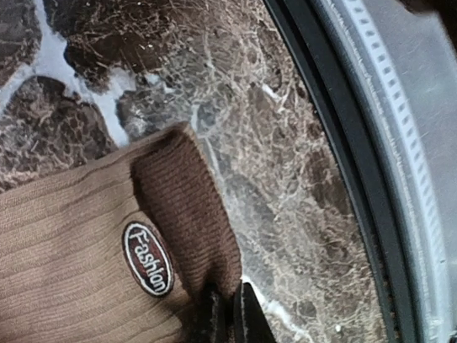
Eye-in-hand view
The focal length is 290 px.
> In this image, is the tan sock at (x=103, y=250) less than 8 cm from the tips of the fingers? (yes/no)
yes
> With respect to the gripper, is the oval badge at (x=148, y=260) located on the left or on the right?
left
